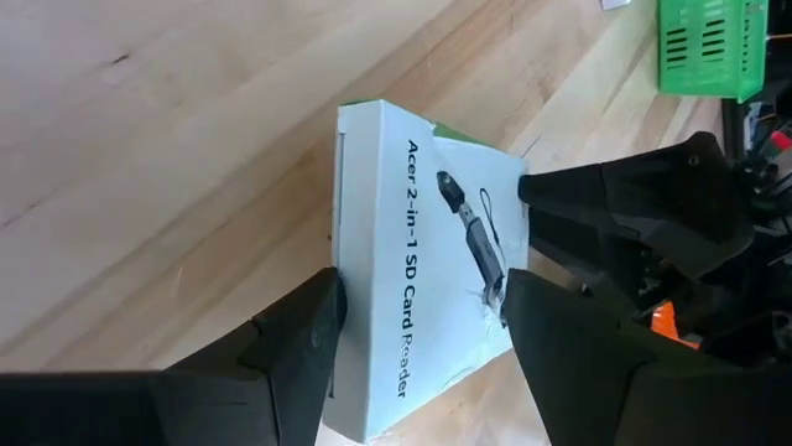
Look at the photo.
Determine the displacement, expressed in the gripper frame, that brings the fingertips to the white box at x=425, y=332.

0.2cm to the left / 1.3cm down / 0.1cm back

